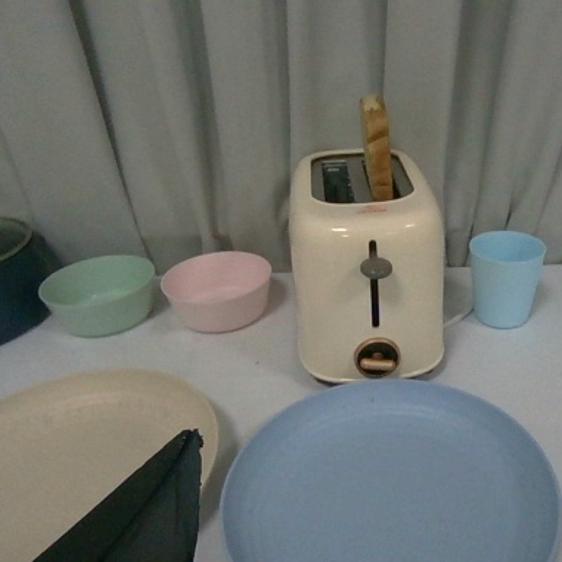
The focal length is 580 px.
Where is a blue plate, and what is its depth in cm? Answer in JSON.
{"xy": [389, 510], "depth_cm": 40.1}
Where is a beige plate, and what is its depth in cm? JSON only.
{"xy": [6, 481], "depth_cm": 43.0}
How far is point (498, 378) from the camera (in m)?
0.54
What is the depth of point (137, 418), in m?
0.49
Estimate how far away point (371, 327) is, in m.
0.48
